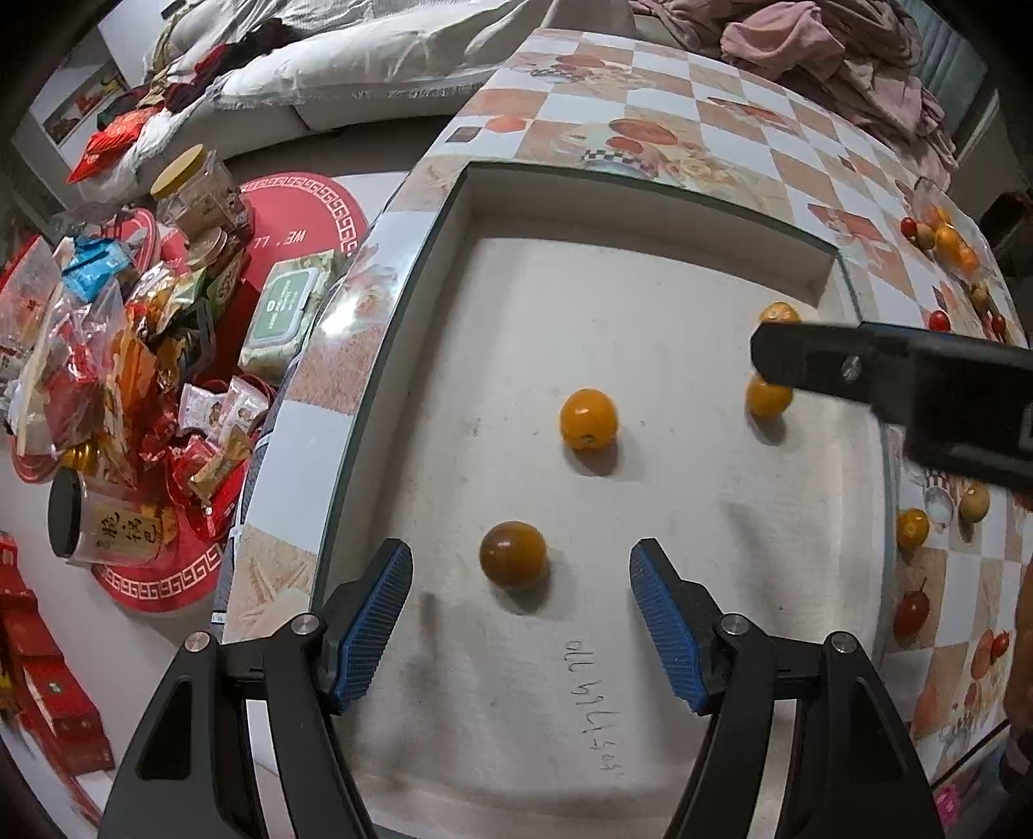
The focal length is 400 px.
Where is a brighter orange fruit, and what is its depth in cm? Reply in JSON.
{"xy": [588, 418], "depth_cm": 13.7}
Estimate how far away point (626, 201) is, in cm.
17.2
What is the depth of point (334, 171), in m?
1.007
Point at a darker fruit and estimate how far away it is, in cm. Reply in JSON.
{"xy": [514, 554], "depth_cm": 12.2}
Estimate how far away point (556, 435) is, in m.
0.154
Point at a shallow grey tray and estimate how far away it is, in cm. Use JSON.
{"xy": [646, 213], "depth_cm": 17.7}
